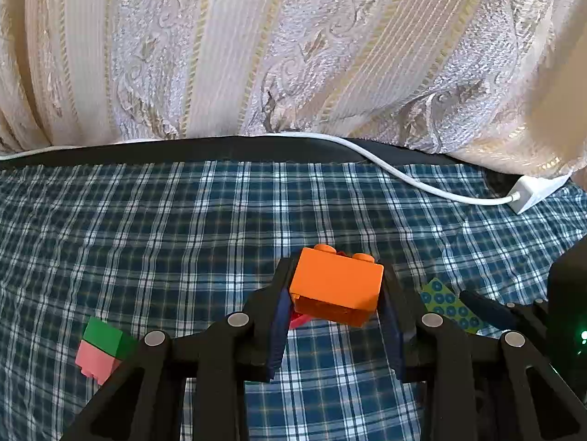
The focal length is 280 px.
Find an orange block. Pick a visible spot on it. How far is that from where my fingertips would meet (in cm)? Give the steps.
Where the fingertips would meet: at (332, 265), depth: about 13.1 cm
Orange block: at (336, 287), depth: about 9.5 cm
Forward = object depth - fingertip depth = 9.5 - 13.1 = -3.6 cm
Right of the fingertips: about 0.1 cm
Down from the fingertips: about -0.1 cm
Distance = sqrt(forward^2 + right^2 + down^2) = sqrt((-3.6)^2 + 0.1^2 + (-0.1)^2) = 3.6 cm
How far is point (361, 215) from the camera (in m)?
0.269
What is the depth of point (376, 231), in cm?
25.5
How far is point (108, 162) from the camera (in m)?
0.257
